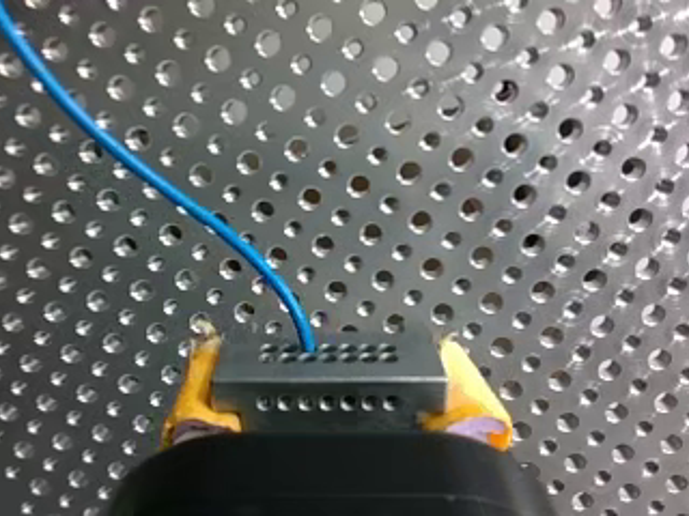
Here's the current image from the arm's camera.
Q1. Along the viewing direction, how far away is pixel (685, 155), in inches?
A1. Maybe 10.1 in.

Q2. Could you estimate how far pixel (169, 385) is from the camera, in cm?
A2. I'd say 28.2 cm.

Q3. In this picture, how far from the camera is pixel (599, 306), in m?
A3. Roughly 0.266 m from the viewpoint.

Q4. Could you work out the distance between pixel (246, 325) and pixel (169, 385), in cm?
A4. Around 4.6 cm, point to point.

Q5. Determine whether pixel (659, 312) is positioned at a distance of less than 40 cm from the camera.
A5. Yes

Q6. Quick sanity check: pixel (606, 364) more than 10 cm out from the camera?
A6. Yes

